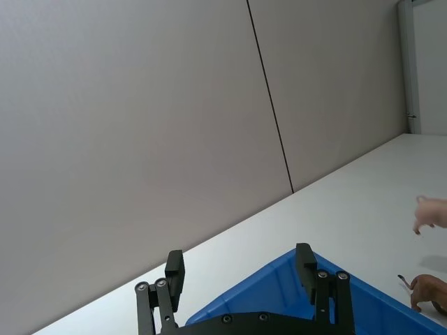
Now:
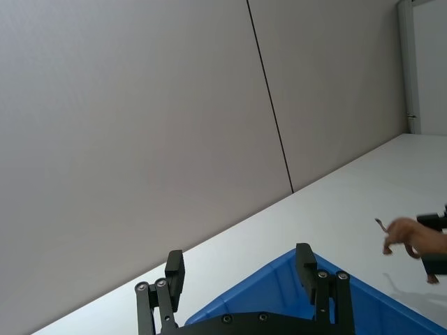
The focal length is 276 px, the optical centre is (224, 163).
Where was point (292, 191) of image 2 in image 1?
[293, 191]
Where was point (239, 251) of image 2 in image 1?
[240, 251]
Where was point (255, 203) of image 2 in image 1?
[255, 203]
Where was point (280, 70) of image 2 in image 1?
[280, 70]
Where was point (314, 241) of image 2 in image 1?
[315, 241]
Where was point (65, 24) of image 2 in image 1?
[65, 24]
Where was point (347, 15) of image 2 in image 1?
[347, 15]
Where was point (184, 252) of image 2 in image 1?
[184, 253]
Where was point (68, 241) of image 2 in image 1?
[68, 241]
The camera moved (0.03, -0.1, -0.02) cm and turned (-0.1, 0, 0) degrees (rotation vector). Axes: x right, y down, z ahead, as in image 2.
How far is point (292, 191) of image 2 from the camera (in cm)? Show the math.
Match in image 1: (293, 191)
Lens distortion: small
Corrected for the turn = (293, 191) rotated by (0.1, 0, 0) degrees = (293, 191)
Parallax in x = 293 - 292 = 1 px, too small to triangulate
Depth by eye ≈ 66.0 cm
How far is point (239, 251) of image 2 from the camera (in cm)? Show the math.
Match in image 1: (240, 251)
Lens distortion: small
Corrected for the turn = (240, 251) rotated by (0.1, 0, 0) degrees = (240, 250)
Parallax in x = 240 - 239 = 1 px, too small to triangulate
Depth by eye ≈ 50.1 cm
